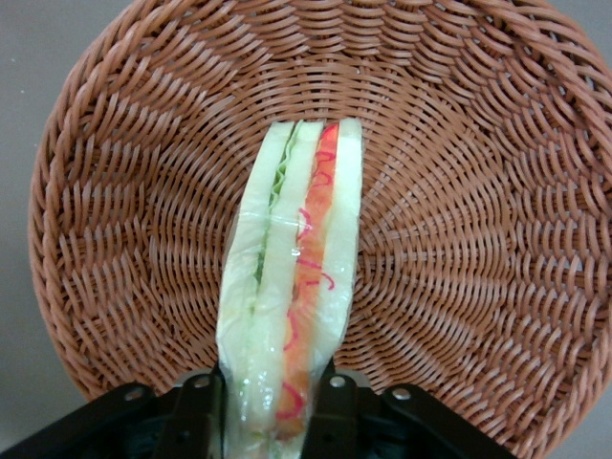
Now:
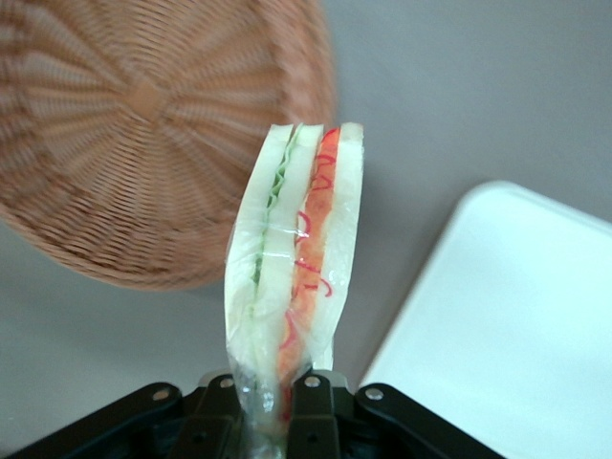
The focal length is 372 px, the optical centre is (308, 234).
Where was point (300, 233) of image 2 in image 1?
moved
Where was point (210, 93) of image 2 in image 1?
[411, 274]
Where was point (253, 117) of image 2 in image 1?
[453, 318]
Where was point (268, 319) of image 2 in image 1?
moved
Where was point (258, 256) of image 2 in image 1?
moved
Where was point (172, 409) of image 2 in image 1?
on the gripper
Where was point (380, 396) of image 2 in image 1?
on the gripper
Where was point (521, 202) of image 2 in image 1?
out of view
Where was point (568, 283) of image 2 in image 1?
out of view
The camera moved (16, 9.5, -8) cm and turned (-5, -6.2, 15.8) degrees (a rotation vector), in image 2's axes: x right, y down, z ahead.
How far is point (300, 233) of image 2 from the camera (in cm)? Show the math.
In image 1: it moved, so can't triangulate
Depth by eye ≈ 14.8 cm
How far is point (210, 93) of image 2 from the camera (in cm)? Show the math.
In image 1: (411, 274)
Lens distortion: small
Without the rotation = (411, 274) rotated by (5, 6.2, -15.8) degrees = (458, 206)
Shift in x = 458 - 210 = 248 px
Pixels from centre = 458 - 308 = 150 px
Depth = (focal length · move right - pixels from centre · move ahead) / shift = (372 · 16 - 150 · (-8)) / 248 = (5952 - (-1200)) / 248 = 7152 / 248 = 28.8 cm
